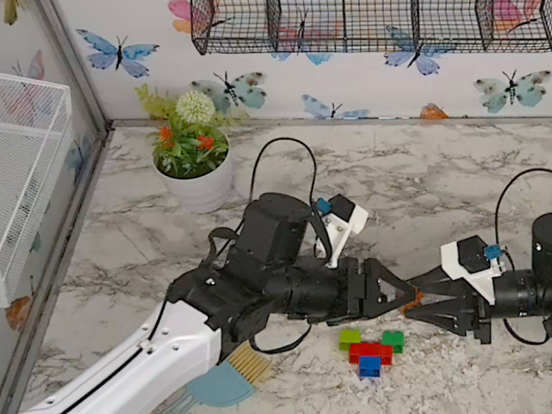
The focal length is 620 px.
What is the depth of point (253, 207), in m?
0.616
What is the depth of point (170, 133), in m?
0.969
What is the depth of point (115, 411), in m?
0.469
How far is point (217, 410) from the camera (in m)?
0.880
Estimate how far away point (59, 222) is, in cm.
114.2
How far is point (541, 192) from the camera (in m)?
1.134
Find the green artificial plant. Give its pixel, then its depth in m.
(190, 139), 0.993 m
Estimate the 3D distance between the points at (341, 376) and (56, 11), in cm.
77.1
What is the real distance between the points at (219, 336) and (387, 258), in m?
0.508
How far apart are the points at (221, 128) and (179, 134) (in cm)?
9.4
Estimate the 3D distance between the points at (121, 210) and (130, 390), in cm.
67.4
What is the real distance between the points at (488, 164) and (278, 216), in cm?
65.1
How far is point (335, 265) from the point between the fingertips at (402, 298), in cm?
10.3
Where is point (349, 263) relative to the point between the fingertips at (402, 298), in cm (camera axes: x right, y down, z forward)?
-6.2, -5.3, -7.6
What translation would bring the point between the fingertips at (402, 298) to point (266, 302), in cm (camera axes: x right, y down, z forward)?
-14.1, -2.3, -14.0
